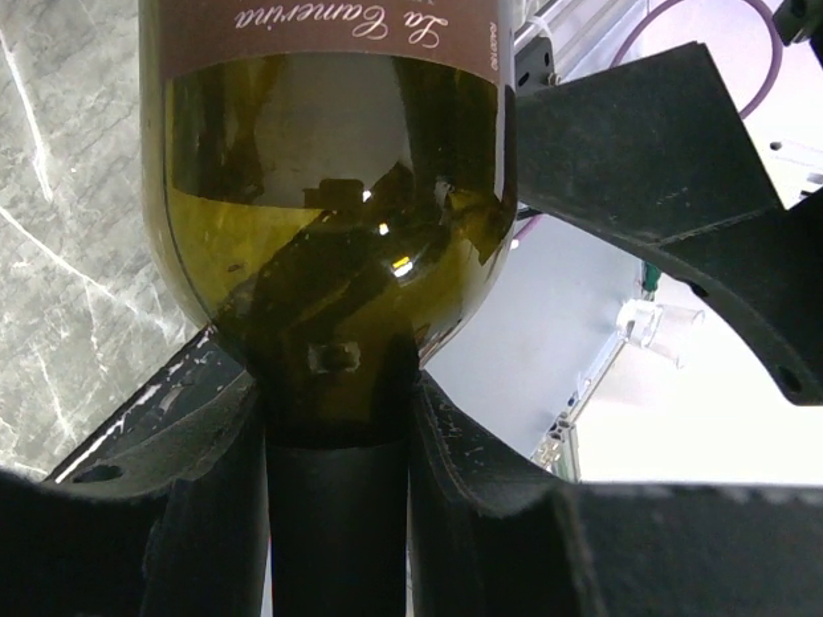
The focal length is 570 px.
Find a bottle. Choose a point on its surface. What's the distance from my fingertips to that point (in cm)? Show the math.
Where the fingertips would meet: at (344, 370), depth ≈ 14.9 cm
Bottle: at (329, 86), depth ≈ 8.3 cm
Forward = object depth - fingertip depth = 8.3 - 14.9 = -6.6 cm
Right of the fingertips ≈ 0.0 cm
Down from the fingertips ≈ -4.9 cm
Straight-line distance = sqrt(forward^2 + right^2 + down^2) = sqrt((-6.6)^2 + 0.0^2 + (-4.9)^2) = 8.2 cm
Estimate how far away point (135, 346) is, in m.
0.29
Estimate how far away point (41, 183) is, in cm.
23.6
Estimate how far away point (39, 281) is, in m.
0.25
